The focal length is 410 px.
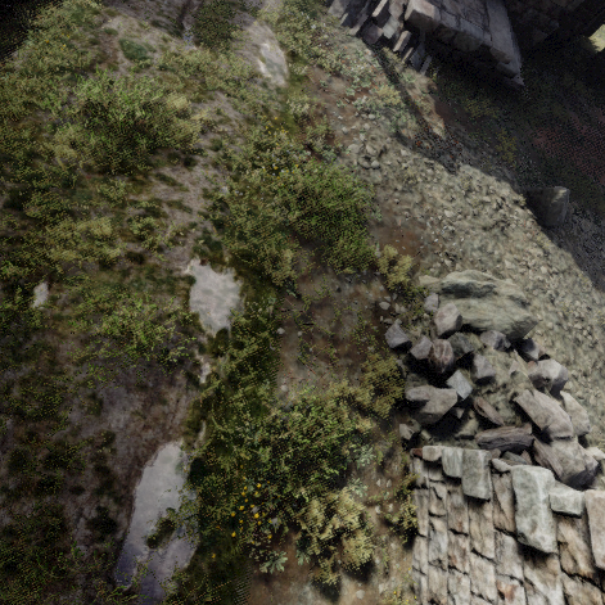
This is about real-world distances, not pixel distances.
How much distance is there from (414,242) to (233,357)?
14.7 feet

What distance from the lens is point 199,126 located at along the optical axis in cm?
718

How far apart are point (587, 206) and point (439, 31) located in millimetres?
6575

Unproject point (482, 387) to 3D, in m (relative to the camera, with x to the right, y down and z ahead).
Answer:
(3.11, 1.43, 6.98)

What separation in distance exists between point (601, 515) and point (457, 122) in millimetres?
9736

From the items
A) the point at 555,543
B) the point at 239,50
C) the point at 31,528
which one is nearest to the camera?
the point at 555,543

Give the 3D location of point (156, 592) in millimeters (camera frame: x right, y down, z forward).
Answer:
(-1540, 3079, 4742)

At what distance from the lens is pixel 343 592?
5486 mm

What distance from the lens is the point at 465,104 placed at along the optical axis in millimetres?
10867

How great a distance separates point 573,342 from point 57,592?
32.8 ft

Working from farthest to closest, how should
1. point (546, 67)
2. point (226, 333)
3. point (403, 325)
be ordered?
point (546, 67), point (403, 325), point (226, 333)

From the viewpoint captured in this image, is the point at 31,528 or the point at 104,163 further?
the point at 104,163

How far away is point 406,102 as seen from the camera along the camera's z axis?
990cm

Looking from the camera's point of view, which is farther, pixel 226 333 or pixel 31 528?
pixel 226 333

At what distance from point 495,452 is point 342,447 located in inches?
100

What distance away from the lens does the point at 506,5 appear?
11.8m

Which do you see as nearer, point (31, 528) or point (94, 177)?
point (31, 528)

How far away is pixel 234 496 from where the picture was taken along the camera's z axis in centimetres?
542

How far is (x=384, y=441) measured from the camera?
6444mm

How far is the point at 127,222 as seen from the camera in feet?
20.3

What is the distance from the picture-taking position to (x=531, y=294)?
908cm

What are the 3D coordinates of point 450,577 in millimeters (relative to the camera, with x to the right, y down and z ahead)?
(1837, 3356, 5188)

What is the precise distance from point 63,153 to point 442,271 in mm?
6902
